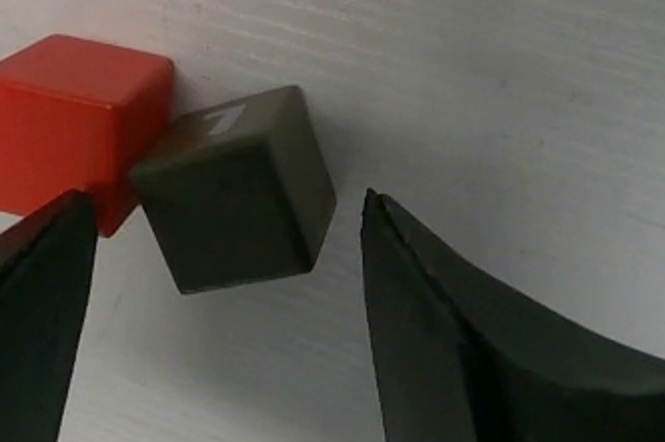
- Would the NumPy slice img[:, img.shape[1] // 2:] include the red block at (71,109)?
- no
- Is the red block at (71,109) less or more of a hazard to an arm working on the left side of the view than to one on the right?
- more
